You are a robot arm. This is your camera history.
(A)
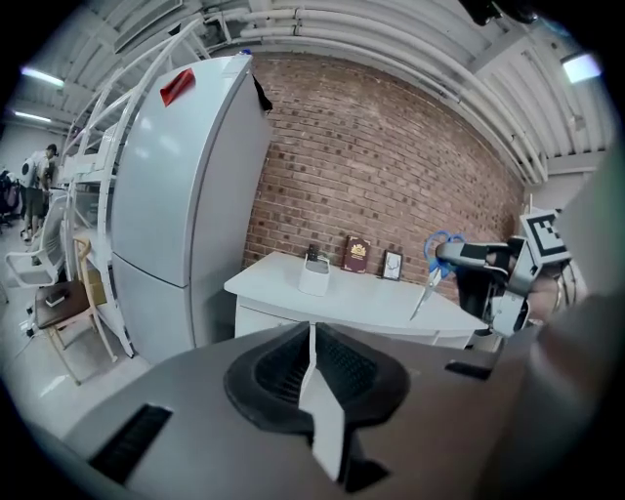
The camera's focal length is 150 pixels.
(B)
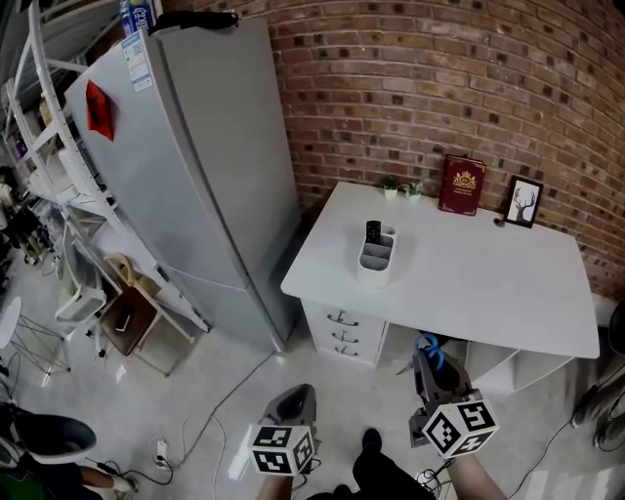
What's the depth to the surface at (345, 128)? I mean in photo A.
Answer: approximately 86.1 cm
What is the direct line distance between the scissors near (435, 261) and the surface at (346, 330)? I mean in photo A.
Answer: approximately 20.1 cm
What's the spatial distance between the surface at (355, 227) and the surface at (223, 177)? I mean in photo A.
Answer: approximately 81.2 cm
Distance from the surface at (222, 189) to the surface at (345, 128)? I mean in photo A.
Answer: approximately 93.3 cm
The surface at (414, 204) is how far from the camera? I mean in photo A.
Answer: approximately 95.3 cm
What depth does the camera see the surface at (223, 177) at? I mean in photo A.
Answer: approximately 49.5 cm
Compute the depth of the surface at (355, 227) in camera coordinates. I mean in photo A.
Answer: approximately 97.4 cm
